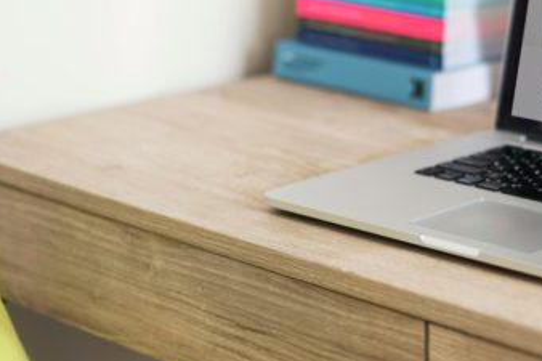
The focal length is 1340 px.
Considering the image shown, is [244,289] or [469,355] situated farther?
[244,289]

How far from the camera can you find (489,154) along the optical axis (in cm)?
122

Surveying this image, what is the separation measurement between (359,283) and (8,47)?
58cm

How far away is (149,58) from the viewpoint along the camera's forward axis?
4.98ft

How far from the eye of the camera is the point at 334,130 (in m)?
1.36

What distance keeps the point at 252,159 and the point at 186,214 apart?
0.54 ft

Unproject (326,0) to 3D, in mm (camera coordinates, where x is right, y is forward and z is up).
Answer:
(64, 1540, 207)

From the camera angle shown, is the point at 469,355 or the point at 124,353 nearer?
the point at 469,355

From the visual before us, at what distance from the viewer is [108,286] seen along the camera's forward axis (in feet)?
3.98

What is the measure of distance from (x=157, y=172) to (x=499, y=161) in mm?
313

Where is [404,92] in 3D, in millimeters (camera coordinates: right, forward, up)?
(144, 1441, 95)

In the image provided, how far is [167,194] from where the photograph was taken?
46.4 inches

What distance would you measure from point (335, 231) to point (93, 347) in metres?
0.56

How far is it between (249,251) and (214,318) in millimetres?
90

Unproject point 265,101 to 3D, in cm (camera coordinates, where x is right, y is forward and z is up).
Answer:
(-1, 148, 9)

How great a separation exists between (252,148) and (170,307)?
0.72 ft

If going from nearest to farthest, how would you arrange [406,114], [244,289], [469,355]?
[469,355] < [244,289] < [406,114]

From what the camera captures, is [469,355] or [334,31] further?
[334,31]

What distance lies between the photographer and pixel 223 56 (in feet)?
5.22

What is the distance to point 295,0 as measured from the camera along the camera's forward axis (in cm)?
164

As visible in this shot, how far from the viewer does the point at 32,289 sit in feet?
4.27

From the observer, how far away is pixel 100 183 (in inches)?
47.9

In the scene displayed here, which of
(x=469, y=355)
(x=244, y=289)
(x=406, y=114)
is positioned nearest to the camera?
(x=469, y=355)
